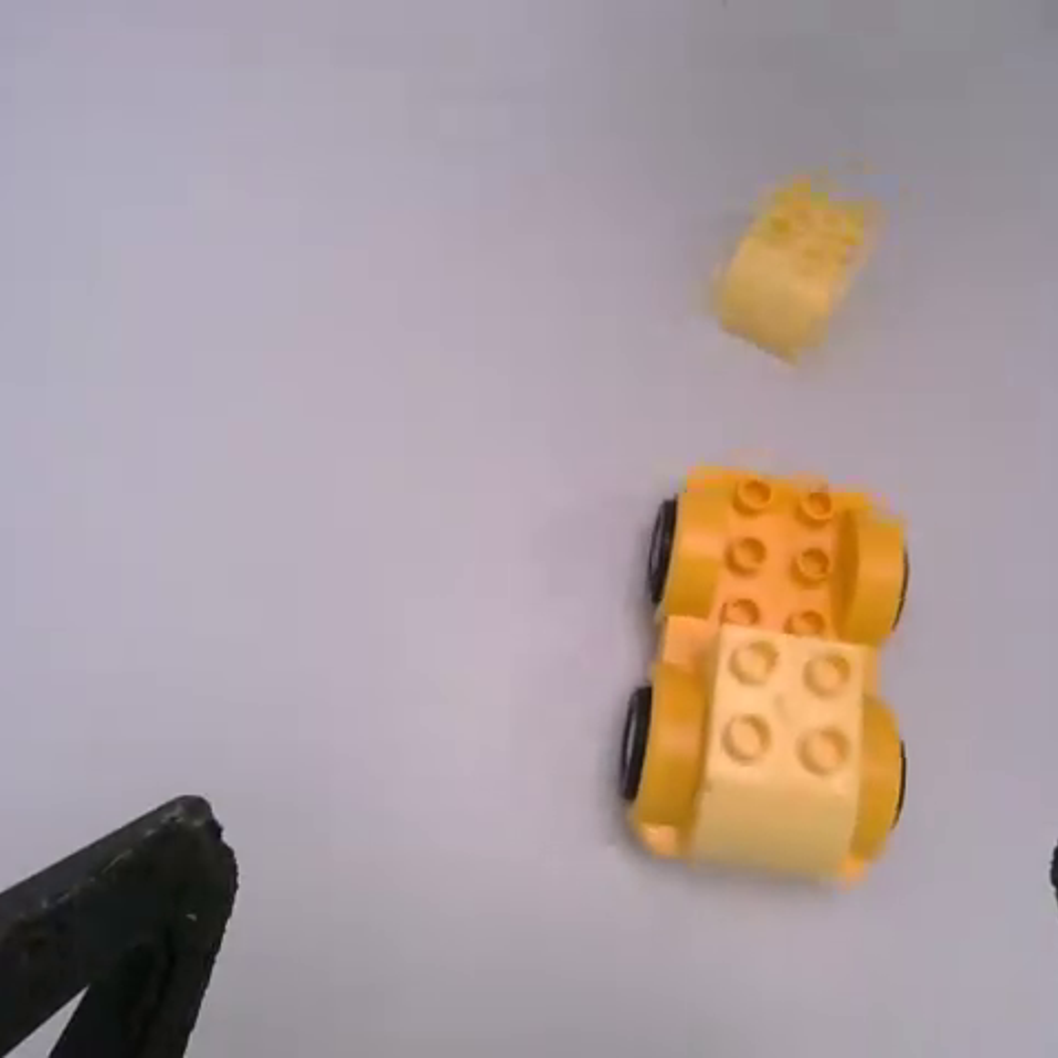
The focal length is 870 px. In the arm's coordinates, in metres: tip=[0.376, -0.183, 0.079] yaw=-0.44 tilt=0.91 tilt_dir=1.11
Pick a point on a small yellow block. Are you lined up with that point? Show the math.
Small yellow block: at (796, 263)
Where the gripper would land, going straight down: (626, 901)
Error right in the image ≈ 0.049 m
Error up in the image ≈ 0.169 m
Image right, in the arm's axes = (cos(yaw), sin(yaw)) = (cos(-0.44), sin(-0.44)) = (0.905, -0.426)
Image up, in the arm's axes = (-sin(yaw), cos(yaw)) = (0.426, 0.905)
Move = error right × image right + error up × image up = 0.049 × (0.905, -0.426) + 0.169 × (0.426, 0.905) = (0.116, 0.132) m
Goal = tip + move = (0.376, -0.183) + (0.116, 0.132) = (0.492, -0.051) m
Distance to move = √(0.116² + 0.132²) = 0.176 m
Lined up (within 0.02 m)? 0.176 ≥ 0.02, so no
